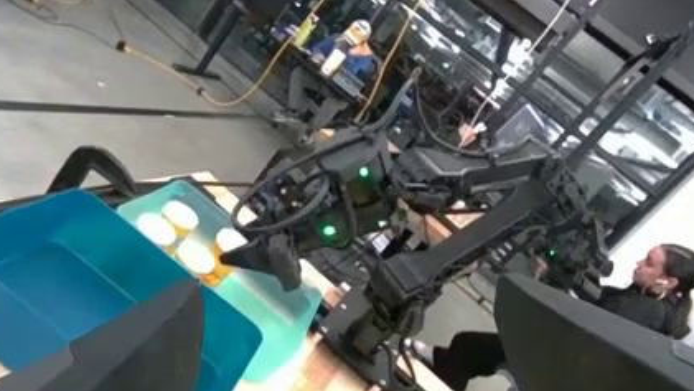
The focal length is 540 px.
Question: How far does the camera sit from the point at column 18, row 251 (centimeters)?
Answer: approximately 49.4 cm

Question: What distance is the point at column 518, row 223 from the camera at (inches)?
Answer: approximately 28.7 in

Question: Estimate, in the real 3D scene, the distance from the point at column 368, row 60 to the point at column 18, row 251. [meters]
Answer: approximately 3.554 m

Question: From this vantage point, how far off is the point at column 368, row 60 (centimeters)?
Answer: approximately 386.8 cm

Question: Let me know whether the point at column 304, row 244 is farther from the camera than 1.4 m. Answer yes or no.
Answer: no

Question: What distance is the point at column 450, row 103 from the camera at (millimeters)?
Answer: approximately 3906 mm

